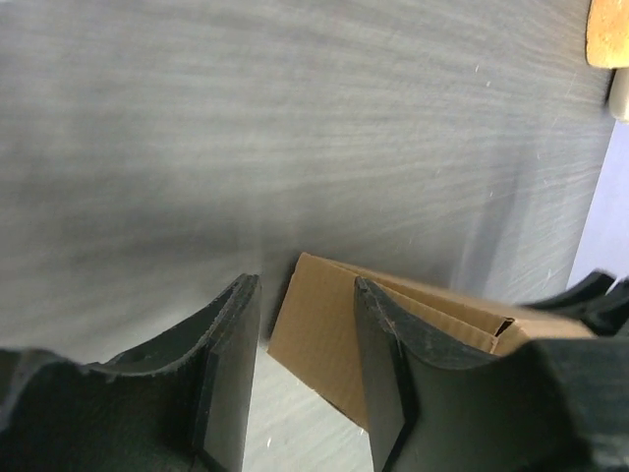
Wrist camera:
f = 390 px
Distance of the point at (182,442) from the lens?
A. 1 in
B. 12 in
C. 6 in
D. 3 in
D.
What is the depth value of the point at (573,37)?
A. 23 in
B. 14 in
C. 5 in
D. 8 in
B.
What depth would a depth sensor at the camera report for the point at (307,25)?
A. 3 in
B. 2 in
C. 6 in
C.
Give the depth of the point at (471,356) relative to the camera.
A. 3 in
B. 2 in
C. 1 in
A.
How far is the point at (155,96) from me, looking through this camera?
5 in
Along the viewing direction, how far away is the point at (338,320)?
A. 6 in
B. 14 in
A.
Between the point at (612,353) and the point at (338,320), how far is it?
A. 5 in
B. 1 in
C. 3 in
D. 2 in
A.
